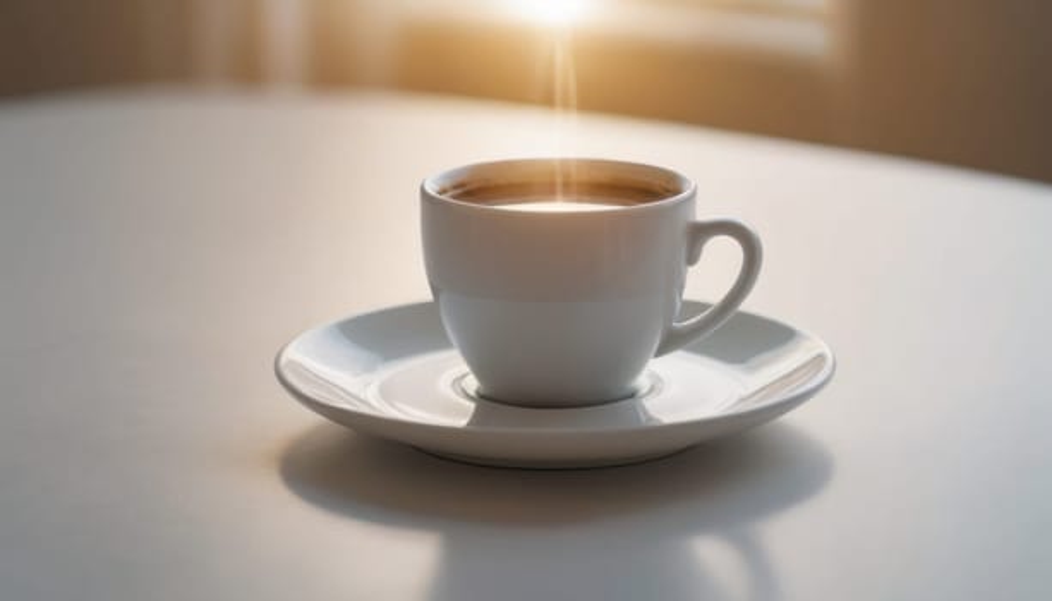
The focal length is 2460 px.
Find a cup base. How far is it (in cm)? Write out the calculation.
Location: (553, 400)
Endpoints: (457, 394), (659, 390)
Apparent span = sqrt((659 - 457)^2 + (394 - 390)^2) = 202 px
True span: about 5.6 cm
Depth = focal length * true span / apparent span = 2460 * 5.6 / 202 = 68.2 cm
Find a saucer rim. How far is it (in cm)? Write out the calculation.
Location: (474, 428)
Endpoints: (278, 382), (824, 387)
Apparent span = sqrt((824 - 278)^2 + (387 - 382)^2) = 546 px
True span: about 14.2 cm
Depth = focal length * true span / apparent span = 2460 * 14.2 / 546 = 64.0 cm
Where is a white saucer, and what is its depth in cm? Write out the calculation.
Location: (471, 426)
Endpoints: (280, 380), (816, 390)
Apparent span = sqrt((816 - 280)^2 + (390 - 380)^2) = 536 px
True span: about 14.7 cm
Depth = focal length * true span / apparent span = 2460 * 14.7 / 536 = 67.5 cm
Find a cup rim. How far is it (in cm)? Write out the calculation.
Location: (489, 208)
Endpoints: (421, 184), (695, 184)
Apparent span = 695 - 421 = 274 px
True span: about 7.6 cm
Depth = focal length * true span / apparent span = 2460 * 7.6 / 274 = 68.2 cm
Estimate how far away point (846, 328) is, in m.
0.779
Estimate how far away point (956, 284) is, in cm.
83.6
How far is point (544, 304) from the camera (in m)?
0.654
